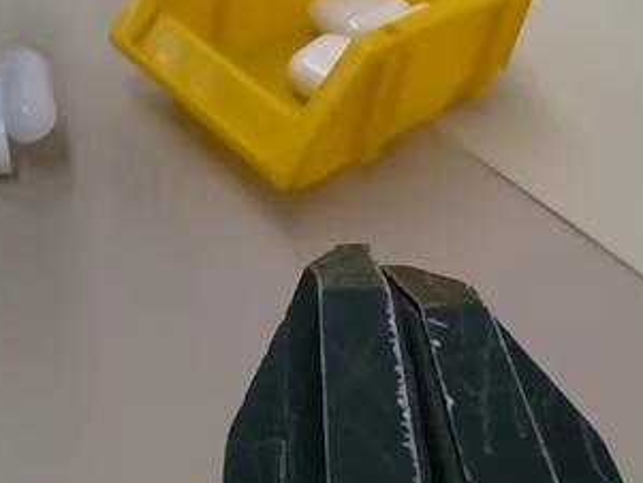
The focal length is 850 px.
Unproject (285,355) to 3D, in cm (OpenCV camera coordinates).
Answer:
(-0.3, 1.0, 7.1)

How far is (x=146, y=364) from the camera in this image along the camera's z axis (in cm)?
29.2

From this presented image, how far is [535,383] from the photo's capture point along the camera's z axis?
69mm

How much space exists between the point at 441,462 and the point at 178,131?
32.5cm

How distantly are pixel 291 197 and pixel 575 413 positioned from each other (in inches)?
11.50

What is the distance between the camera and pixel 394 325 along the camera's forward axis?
0.073 m

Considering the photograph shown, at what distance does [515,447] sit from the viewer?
63 millimetres

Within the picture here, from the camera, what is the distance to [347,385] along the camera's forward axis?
2.61 inches

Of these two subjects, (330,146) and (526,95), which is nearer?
(330,146)

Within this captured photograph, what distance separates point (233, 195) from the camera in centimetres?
35.2

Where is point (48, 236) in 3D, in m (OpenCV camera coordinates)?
(-0.105, -0.002, 0.324)

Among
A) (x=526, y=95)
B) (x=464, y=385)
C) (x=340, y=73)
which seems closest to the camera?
(x=464, y=385)

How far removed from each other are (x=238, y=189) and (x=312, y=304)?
28.3 centimetres

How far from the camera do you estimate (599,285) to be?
35.2 centimetres

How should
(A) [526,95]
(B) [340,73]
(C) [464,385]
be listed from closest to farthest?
(C) [464,385] → (B) [340,73] → (A) [526,95]

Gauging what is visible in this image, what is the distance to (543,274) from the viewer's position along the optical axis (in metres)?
0.352

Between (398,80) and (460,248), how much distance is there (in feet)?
0.244

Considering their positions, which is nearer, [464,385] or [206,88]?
[464,385]

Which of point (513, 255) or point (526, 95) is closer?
point (513, 255)

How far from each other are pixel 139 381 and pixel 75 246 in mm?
66

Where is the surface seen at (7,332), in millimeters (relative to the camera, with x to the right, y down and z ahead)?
(-108, 31, 292)

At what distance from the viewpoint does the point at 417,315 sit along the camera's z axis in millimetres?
76
